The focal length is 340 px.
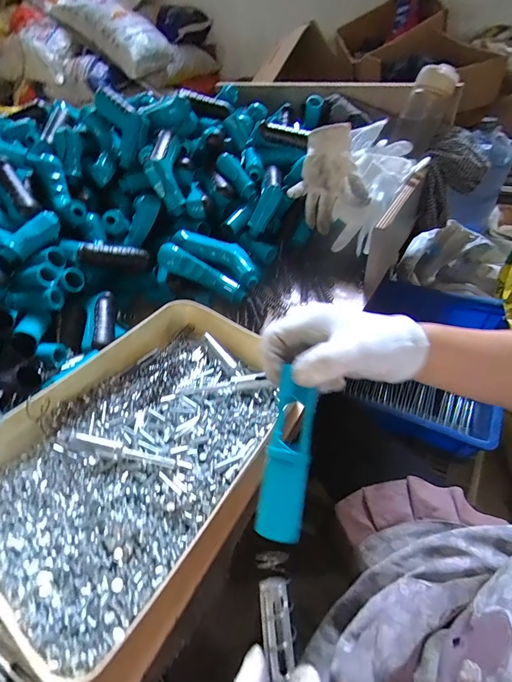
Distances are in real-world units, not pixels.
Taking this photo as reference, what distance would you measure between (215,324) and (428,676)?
39.4 centimetres

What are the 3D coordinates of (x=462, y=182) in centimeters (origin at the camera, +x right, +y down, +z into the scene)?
(37.0, -28.5, 61.2)

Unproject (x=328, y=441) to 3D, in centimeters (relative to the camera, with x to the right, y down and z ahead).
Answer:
(15.1, 21.0, 70.9)

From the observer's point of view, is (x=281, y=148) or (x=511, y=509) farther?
(x=511, y=509)

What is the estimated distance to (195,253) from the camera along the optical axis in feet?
1.762

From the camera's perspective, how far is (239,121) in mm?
665

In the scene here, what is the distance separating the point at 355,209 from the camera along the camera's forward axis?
0.556m

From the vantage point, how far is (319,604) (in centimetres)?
71.4

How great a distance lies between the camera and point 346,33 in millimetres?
1767

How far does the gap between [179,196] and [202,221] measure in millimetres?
55

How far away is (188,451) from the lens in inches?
13.18

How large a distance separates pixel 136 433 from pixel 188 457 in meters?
0.064

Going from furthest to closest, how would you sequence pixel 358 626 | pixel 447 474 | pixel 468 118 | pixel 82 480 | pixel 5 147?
pixel 468 118 → pixel 447 474 → pixel 5 147 → pixel 358 626 → pixel 82 480

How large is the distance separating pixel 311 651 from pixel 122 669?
1.146ft

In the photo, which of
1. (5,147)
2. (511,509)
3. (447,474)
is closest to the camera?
(5,147)

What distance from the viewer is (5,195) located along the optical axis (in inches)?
19.20

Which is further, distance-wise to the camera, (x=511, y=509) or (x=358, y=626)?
(x=511, y=509)

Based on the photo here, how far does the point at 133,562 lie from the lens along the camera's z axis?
26.9 centimetres

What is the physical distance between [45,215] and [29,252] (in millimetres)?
59

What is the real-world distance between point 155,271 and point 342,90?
525 mm

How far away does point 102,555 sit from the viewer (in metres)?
0.272

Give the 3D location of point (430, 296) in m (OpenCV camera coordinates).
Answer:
(0.341, -0.087, 0.669)

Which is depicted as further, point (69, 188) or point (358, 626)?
point (69, 188)
